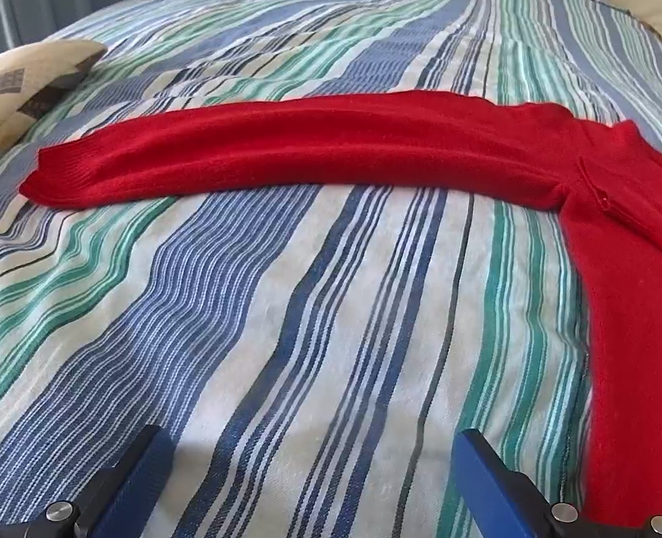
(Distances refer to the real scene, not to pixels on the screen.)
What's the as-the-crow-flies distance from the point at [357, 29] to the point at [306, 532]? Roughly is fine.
0.50 m
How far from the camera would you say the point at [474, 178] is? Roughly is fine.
0.20 m
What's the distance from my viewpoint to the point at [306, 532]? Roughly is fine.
0.09 m
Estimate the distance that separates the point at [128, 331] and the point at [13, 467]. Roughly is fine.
0.07 m
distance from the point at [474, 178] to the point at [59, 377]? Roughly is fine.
0.21 m
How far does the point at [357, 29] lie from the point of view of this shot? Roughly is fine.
0.41 m
